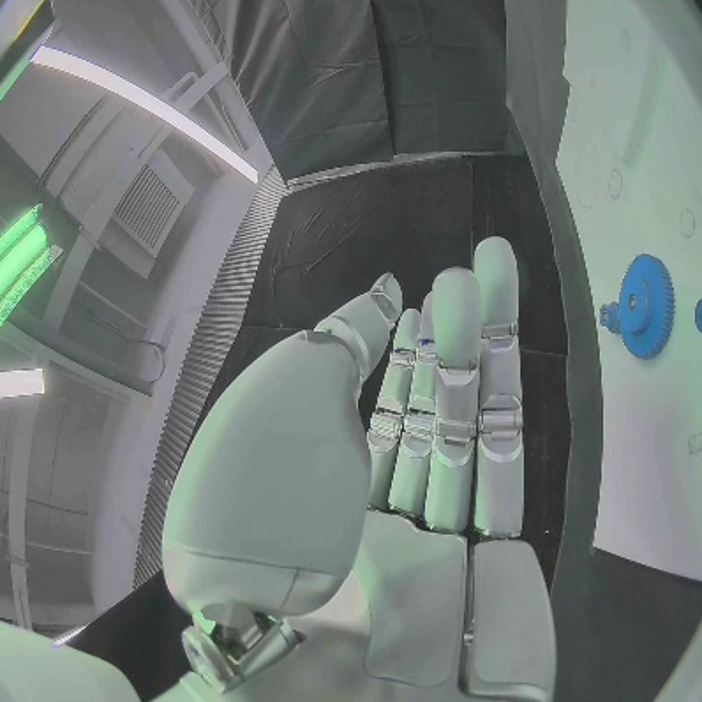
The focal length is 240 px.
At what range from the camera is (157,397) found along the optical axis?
1174 millimetres

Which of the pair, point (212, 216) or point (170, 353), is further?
point (212, 216)

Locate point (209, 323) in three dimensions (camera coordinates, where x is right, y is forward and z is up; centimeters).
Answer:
(-79.8, 120.8, 13.3)

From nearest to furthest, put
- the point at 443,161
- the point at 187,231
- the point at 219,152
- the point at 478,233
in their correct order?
1. the point at 478,233
2. the point at 443,161
3. the point at 219,152
4. the point at 187,231

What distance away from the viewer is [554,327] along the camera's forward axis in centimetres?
61.4

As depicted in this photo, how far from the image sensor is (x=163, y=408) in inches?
44.97

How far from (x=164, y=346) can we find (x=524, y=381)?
185.6 cm

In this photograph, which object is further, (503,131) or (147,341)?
(147,341)

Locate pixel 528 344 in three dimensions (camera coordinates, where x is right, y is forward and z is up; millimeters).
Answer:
(556, 636, 23)

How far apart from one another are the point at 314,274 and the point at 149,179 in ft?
4.797

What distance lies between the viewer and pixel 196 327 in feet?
4.113

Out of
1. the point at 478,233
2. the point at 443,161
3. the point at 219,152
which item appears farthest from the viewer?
the point at 219,152

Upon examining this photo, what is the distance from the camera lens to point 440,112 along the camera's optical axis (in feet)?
2.803

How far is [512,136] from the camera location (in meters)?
0.816

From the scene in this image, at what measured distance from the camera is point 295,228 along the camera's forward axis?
3.866 ft

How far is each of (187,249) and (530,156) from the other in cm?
220.5

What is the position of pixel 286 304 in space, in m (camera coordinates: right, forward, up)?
(-0.279, 1.017, 0.165)

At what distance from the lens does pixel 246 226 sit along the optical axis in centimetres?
139.9

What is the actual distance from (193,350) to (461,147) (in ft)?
5.455

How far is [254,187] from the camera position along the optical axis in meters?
1.556

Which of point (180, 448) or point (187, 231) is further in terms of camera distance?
point (187, 231)

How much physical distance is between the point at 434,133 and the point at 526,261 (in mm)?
664

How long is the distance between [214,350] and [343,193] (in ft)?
3.030
